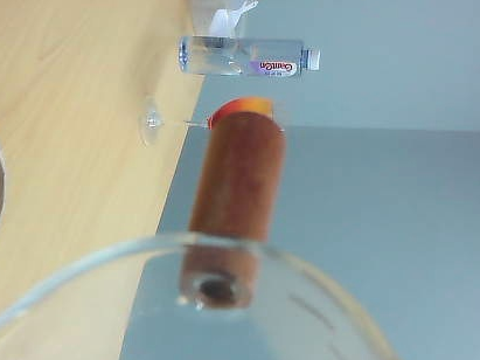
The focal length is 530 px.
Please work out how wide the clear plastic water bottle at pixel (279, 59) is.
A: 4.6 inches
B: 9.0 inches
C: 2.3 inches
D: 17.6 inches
C
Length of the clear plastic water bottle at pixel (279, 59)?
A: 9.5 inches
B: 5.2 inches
A
